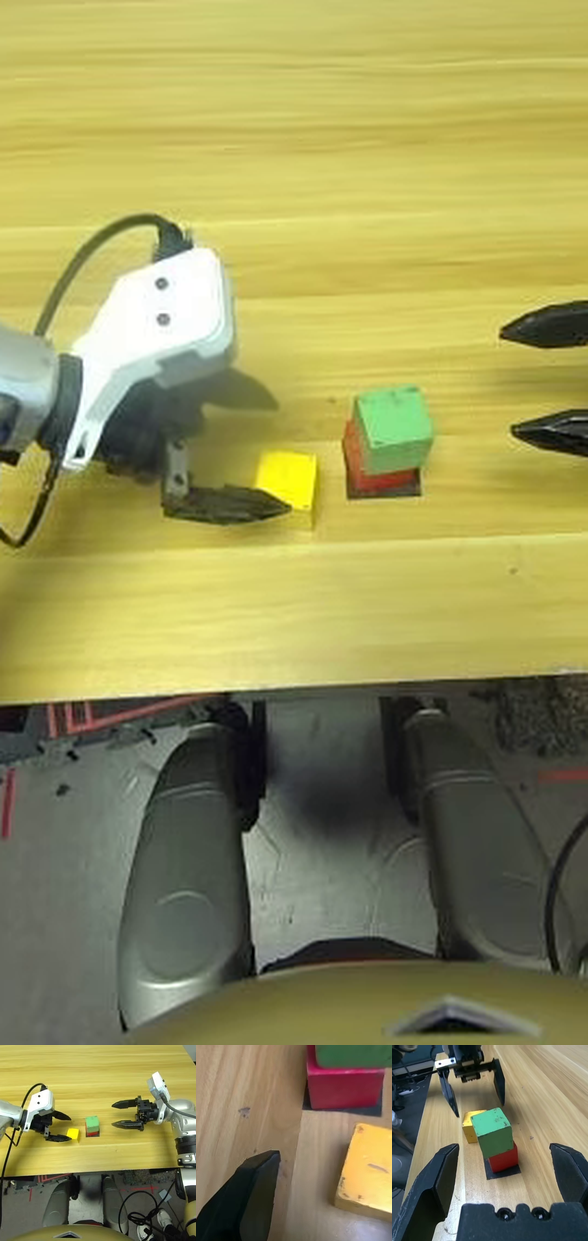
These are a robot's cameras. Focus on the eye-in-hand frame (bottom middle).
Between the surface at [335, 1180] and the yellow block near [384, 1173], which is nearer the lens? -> the yellow block near [384, 1173]
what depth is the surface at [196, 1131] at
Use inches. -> 7.5 in
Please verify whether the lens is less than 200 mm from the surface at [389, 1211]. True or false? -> true
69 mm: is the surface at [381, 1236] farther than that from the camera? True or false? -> true
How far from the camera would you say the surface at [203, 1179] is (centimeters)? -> 18.0 cm
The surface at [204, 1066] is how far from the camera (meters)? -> 0.207 m
